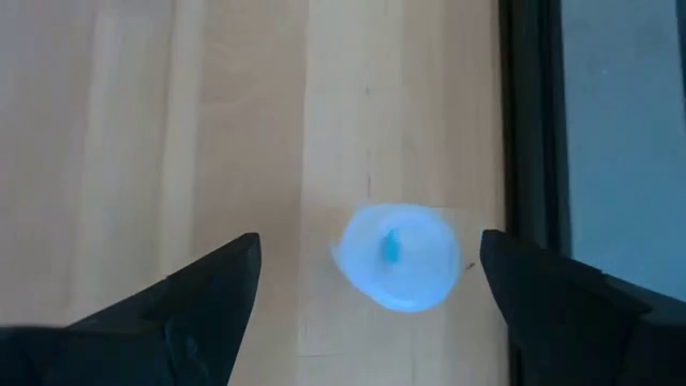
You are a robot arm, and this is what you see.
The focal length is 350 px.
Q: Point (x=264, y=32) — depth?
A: Roughly 16.2 cm.
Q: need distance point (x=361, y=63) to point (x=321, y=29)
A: Best guess: 2.6 cm.
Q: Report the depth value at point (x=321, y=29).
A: Approximately 16.6 cm.
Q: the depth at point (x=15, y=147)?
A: 14.2 cm or so.
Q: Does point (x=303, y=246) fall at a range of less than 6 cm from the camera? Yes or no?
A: no
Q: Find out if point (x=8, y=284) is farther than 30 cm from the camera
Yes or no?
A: no
